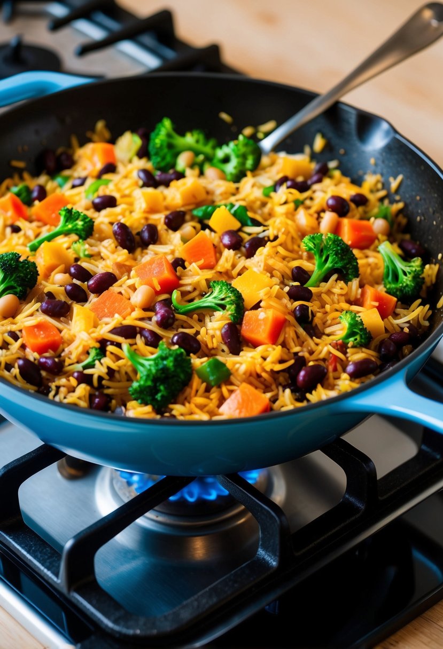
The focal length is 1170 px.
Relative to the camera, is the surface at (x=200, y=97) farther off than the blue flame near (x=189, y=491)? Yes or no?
yes
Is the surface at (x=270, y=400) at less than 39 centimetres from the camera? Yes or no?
no
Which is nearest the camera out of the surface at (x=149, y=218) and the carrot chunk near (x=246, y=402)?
the carrot chunk near (x=246, y=402)
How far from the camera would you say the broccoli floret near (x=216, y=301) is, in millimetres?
approximately 721 millimetres
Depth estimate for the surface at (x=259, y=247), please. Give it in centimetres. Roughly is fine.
approximately 77 centimetres
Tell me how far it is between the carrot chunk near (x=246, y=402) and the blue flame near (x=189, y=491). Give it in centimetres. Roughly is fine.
approximately 8 centimetres
